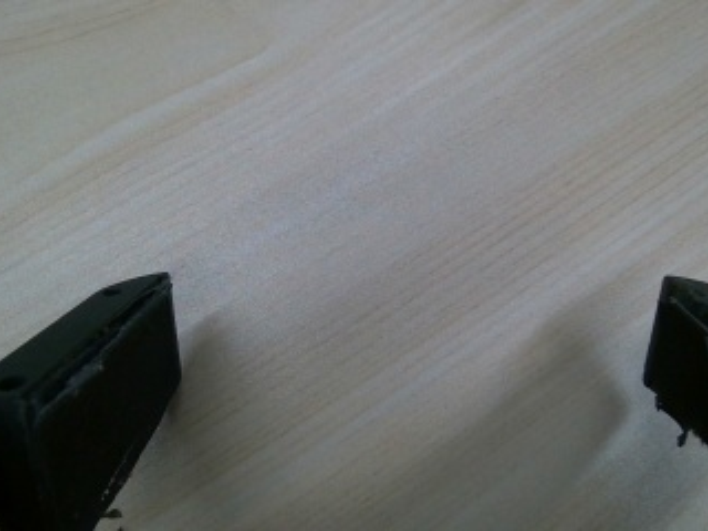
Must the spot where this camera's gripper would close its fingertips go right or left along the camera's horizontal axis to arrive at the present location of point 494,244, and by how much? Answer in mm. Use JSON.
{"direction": "right", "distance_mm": 19}

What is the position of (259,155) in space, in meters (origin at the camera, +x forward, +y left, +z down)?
(0.115, 0.022, -0.026)

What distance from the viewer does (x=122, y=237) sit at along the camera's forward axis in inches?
4.27

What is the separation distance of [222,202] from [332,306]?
3.5 centimetres

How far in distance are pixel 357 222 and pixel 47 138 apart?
0.252 ft

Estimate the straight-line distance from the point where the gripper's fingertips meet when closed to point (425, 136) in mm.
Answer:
40

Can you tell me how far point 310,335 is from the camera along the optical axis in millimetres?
102

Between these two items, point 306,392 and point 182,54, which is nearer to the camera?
point 306,392

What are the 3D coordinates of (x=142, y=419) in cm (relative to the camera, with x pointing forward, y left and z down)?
(7.5, 3.3, 2.4)

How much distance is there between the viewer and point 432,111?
0.391ft

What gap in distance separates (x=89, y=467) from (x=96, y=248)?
0.059m

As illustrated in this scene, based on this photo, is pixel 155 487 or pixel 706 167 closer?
pixel 155 487

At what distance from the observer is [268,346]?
10.2 centimetres

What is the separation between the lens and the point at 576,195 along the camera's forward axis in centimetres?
11.3

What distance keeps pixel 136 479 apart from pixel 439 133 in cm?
10.0

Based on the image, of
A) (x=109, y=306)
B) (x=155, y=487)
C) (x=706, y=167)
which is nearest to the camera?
(x=109, y=306)

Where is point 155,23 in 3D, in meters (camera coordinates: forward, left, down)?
(0.127, 0.052, -0.064)

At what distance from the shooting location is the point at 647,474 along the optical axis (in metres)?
0.095

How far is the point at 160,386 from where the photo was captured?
80mm

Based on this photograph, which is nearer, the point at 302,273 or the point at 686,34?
the point at 302,273

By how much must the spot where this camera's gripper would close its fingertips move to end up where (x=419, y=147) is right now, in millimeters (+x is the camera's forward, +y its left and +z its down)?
(3, -3, -36)

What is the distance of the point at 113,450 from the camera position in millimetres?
68

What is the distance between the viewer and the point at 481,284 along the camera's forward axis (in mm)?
106

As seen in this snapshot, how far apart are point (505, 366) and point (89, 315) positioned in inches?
3.08

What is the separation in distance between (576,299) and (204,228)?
85mm

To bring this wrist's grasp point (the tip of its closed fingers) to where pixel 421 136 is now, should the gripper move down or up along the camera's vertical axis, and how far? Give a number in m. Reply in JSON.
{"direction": "up", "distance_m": 0.039}

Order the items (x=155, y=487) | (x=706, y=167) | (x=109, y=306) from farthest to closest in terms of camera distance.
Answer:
(x=706, y=167) → (x=155, y=487) → (x=109, y=306)
